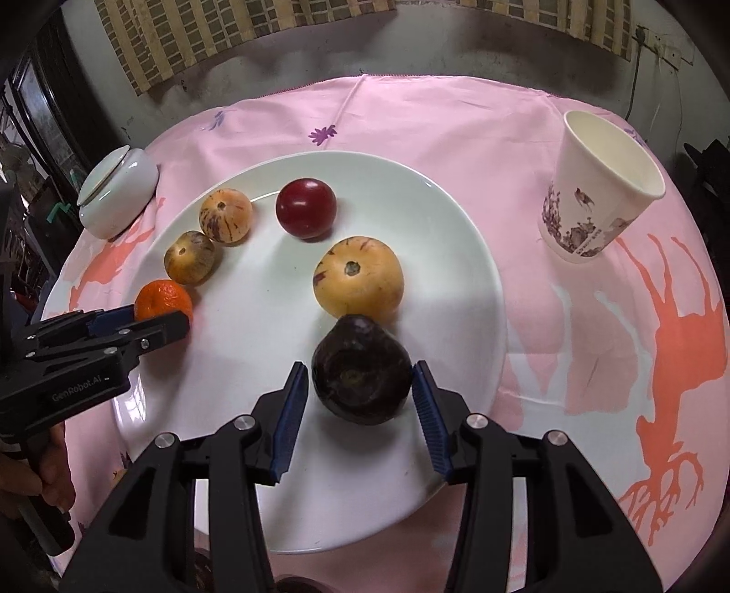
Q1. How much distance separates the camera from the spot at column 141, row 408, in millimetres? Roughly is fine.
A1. About 137 mm.

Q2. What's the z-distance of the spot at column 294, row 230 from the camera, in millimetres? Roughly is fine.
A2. About 175 mm.

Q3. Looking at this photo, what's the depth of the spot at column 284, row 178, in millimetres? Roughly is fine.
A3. About 204 mm.

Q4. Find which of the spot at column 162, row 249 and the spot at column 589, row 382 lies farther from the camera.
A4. The spot at column 162, row 249.

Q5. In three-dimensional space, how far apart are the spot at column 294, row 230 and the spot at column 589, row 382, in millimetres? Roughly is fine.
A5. About 205 mm.

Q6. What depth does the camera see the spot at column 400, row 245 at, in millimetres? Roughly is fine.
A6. About 172 mm.

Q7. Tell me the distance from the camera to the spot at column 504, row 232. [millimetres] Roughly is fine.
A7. About 170 mm.

